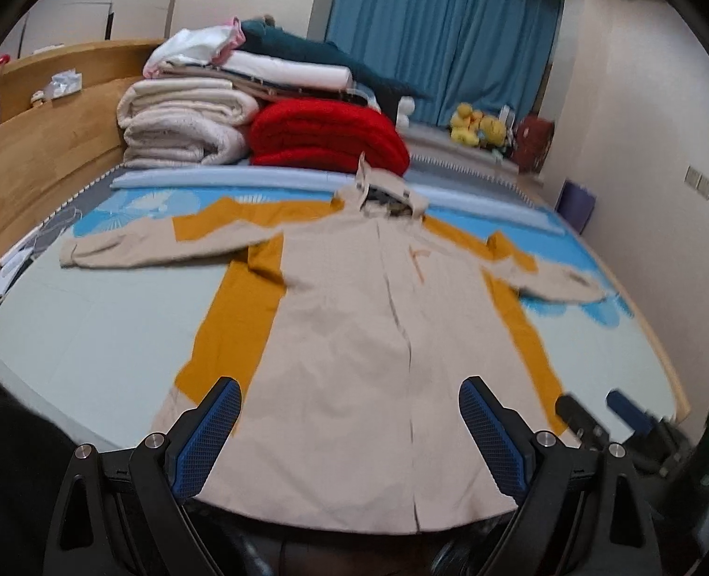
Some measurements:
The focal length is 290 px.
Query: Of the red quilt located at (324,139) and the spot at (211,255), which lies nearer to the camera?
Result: Looks like the spot at (211,255).
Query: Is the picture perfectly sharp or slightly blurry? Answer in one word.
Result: Blurry
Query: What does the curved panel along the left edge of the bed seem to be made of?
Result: It seems to be made of wood.
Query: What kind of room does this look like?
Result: It looks like a bedroom, with a large bed and folded bedding.
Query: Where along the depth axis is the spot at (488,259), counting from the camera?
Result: It's about 68.5 cm away.
